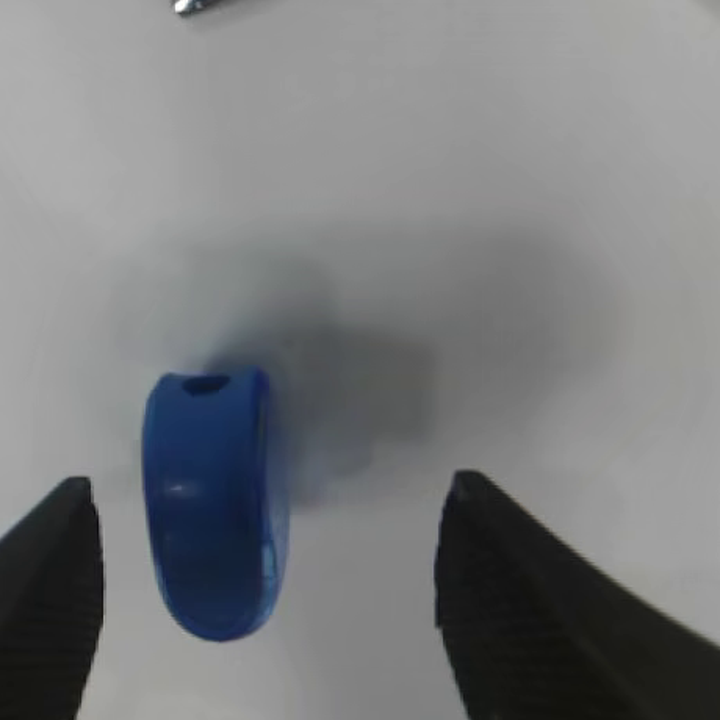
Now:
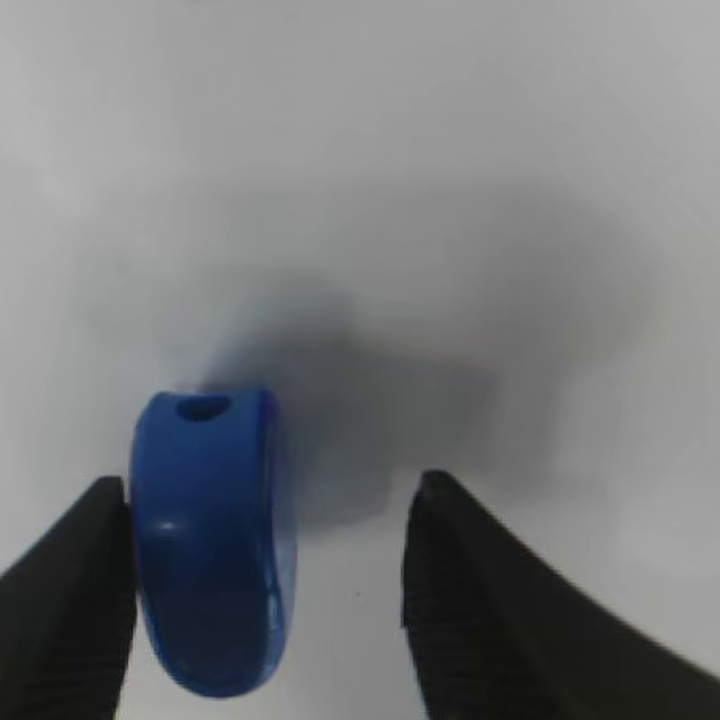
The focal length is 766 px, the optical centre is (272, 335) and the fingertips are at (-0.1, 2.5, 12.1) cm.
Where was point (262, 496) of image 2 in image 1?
[257, 460]
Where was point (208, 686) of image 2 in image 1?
[211, 627]
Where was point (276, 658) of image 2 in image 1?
[272, 600]
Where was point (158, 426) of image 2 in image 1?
[166, 401]
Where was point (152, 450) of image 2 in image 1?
[161, 422]
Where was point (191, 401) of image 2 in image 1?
[195, 379]
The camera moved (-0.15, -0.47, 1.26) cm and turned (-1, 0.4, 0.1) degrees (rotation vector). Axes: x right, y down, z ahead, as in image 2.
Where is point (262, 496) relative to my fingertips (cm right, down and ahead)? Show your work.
Match in image 1: (257, 460)
Lens distortion: small
Without the rotation = (257, 460) rotated by (1, -0.4, -0.1) degrees = (252, 446)
Parallax in y = 446 - 496 = -50 px
Pixels from centre = 446 - 335 = 111 px
Depth = (focal length * move down - pixels from centre * move ahead) / parallax = (766 * (-0.47) - 111 * 1.26) / (-50) = (-360.02 - 139.86) / (-50) = -499.88 / (-50) = 10.0 cm
Right of the camera = (x - centre x) * depth / focal length = (262 - 272) * 10.0 / 766 = -0.1 cm
Down from the camera = (y - centre y) * depth / focal length = (496 - 335) * 10.0 / 766 = 2.1 cm
From the fingertips = (right, down, depth) - fingertips = (-0.1, 2.1, 10.0) - (-0.1, 2.5, 12.1) = (0.0, -0.4, -2.1) cm
Is that point where the fingertips would close? maybe
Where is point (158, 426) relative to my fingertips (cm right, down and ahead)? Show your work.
Match in image 1: (166, 401)
Lens distortion: small
Without the rotation = (166, 401) rotated by (1, -0.4, -0.1) degrees = (161, 388)
Parallax in y = 388 - 426 = -38 px
Pixels from centre = 388 - 335 = 53 px
Depth = (focal length * move down - pixels from centre * move ahead) / parallax = (766 * (-0.47) - 53 * 1.26) / (-38) = (-360.02 - 66.78) / (-38) = -426.8 / (-38) = 11.2 cm
Right of the camera = (x - centre x) * depth / focal length = (158 - 272) * 11.2 / 766 = -1.7 cm
Down from the camera = (y - centre y) * depth / focal length = (426 - 335) * 11.2 / 766 = 1.3 cm
From the fingertips = (right, down, depth) - fingertips = (-1.7, 1.3, 11.2) - (-0.1, 2.5, 12.1) = (-1.6, -1.2, -0.9) cm
Is that point where the fingertips would close? maybe
